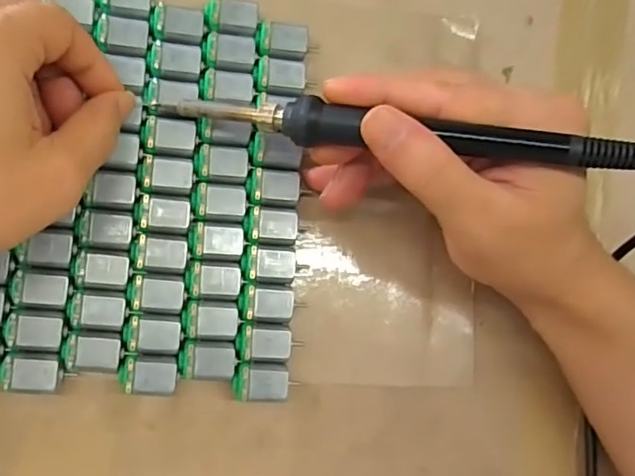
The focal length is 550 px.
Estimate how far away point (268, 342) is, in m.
0.27
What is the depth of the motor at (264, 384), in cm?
27.4
